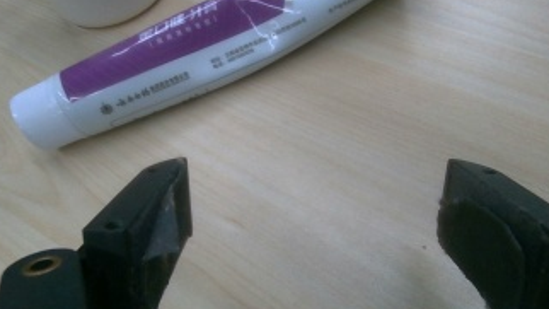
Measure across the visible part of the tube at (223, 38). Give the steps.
Actual size ≈ 3.6 cm
Endpoints: (207, 1), (241, 77)
Size in the image = √((241 − 207)² + (77 − 1)²) = 83 px
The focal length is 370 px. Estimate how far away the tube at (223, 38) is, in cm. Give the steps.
Depth = focal length × actual size / size in the image = 370 × 3.6 / 83 = 16.0 cm
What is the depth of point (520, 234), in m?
0.07
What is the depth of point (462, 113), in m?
0.15
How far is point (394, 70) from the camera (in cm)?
16.7
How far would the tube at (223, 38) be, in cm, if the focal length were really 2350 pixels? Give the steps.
Depth = focal length × actual size / size in the image = 2350 × 3.6 / 83 = 101.9 cm
